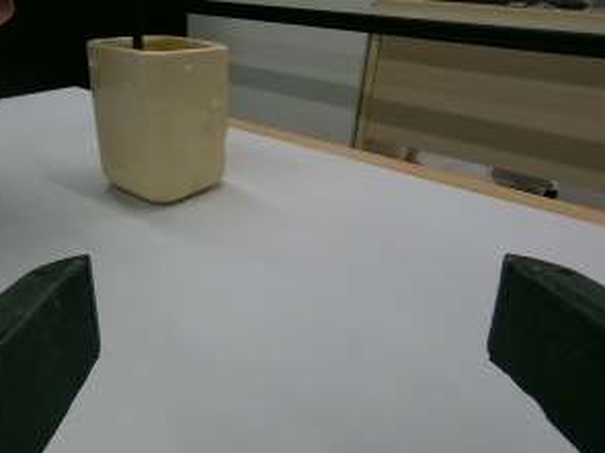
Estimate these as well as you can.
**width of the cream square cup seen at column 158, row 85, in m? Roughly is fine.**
about 0.10 metres

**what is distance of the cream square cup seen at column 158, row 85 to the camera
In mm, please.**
about 289 millimetres

